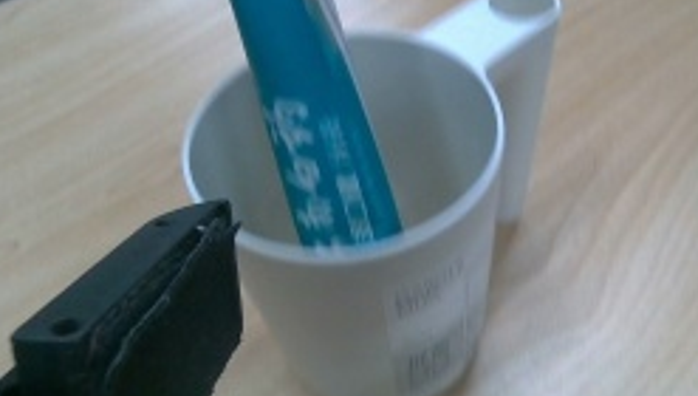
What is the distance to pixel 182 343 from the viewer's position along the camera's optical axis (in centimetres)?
7.9

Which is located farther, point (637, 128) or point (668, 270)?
point (637, 128)

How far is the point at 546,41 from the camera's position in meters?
0.182

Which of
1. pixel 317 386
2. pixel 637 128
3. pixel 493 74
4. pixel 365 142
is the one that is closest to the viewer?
pixel 365 142

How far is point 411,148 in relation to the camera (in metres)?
0.206

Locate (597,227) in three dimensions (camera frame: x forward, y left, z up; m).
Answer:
(0.236, -0.100, -0.012)

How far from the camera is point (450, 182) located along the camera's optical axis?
204 millimetres

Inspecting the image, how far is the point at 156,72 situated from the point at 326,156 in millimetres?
208

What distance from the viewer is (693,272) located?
0.712 feet

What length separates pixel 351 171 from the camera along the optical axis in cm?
15.4

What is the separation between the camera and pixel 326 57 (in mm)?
148

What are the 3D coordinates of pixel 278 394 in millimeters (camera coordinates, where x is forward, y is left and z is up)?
(212, 23, -66)

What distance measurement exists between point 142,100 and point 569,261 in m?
0.218

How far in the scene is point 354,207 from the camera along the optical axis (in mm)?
155

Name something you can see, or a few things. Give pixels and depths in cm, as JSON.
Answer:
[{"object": "cup", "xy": [363, 258], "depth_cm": 14.6}, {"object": "tube", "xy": [295, 66], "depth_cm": 14.6}]

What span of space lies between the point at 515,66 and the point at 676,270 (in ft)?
0.350

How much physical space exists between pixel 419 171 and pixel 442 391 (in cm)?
7.5

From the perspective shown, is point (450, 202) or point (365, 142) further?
point (450, 202)
